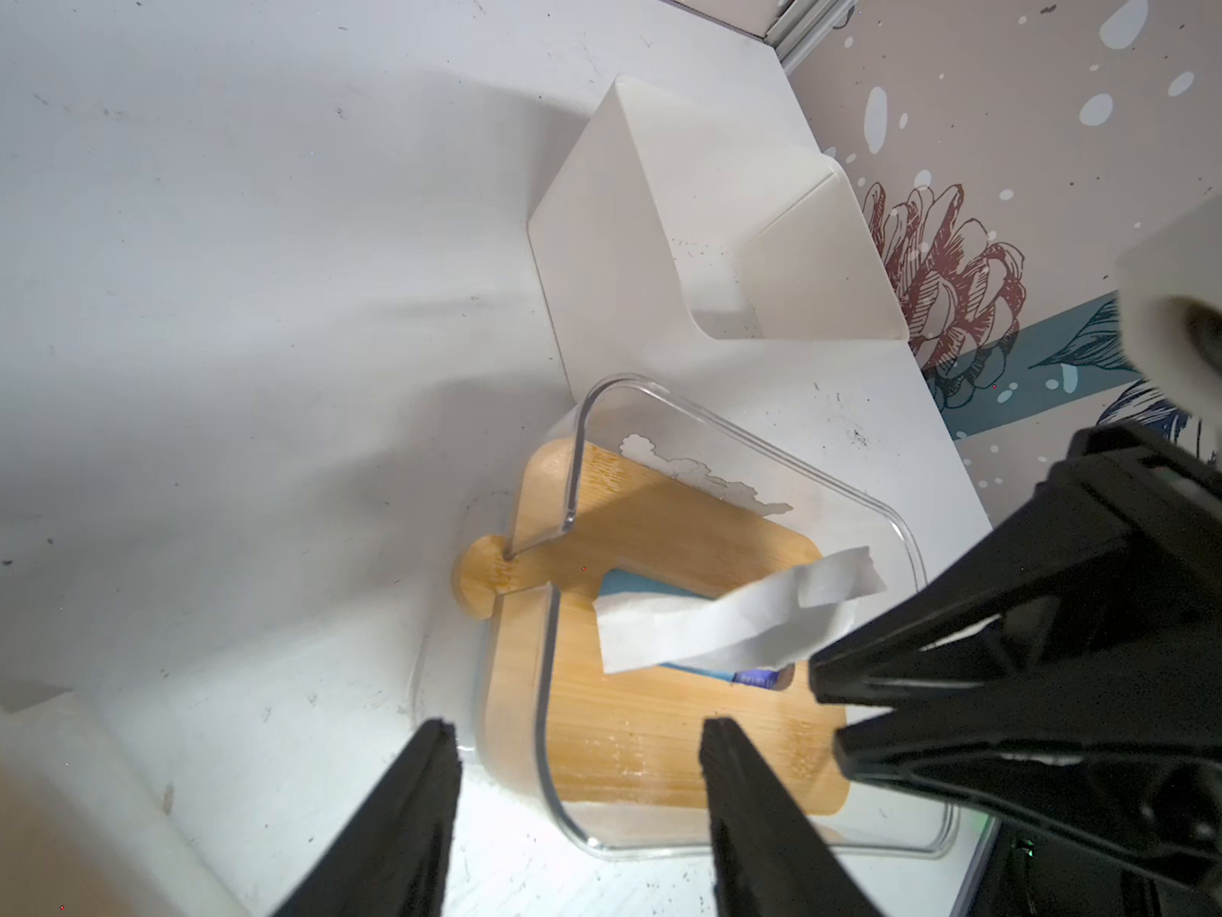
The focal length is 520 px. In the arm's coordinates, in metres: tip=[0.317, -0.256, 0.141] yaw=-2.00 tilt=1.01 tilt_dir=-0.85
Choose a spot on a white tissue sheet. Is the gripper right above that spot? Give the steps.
White tissue sheet: pixel (753, 628)
Going straight down, the gripper lands at: (397, 715)
Offset right in the picture: about 0.068 m
Offset up in the picture: about 0.024 m
Picture right, in the arm's axes = (cos(yaw), sin(yaw)) = (cos(-2.00), sin(-2.00)) = (-0.416, -0.909)
Picture up, in the arm's axes = (-sin(yaw), cos(yaw)) = (0.909, -0.416)
Move = offset right * picture right + offset up * picture up = 0.068 * (-0.416, -0.909) + 0.024 * (0.909, -0.416) = (-0.006, -0.072) m
Target = tip + move = (0.317, -0.256) + (-0.006, -0.072) = (0.311, -0.328) m
Distance to move = sqrt((-0.006)^2 + (-0.072)^2) = 0.072 m
Lined up (within 0.02 m)? 0.072 >= 0.02, so no
